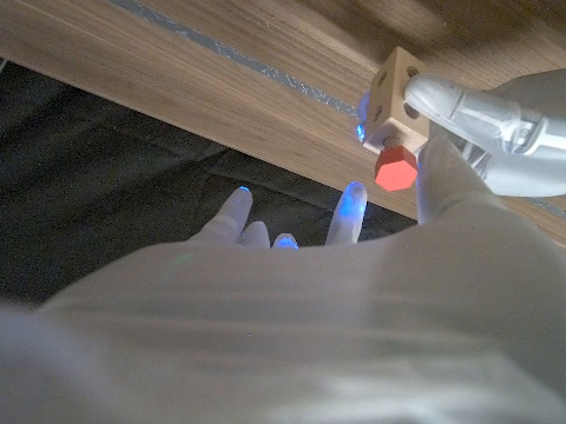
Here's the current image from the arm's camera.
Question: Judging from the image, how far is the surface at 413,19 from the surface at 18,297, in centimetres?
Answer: That's roughly 65.8cm.

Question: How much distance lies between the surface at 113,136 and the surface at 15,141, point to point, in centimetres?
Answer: About 14.0cm apart.

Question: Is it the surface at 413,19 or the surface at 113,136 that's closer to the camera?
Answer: The surface at 413,19 is the nearer one.

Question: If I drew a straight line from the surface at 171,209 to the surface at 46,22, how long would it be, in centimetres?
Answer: The distance is about 28.7cm.

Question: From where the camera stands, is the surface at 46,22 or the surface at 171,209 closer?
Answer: The surface at 46,22 sits closer.

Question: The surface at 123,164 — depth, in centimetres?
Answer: The surface at 123,164 sits about 53.7cm away.

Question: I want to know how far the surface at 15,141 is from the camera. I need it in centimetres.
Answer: Roughly 50.7cm.

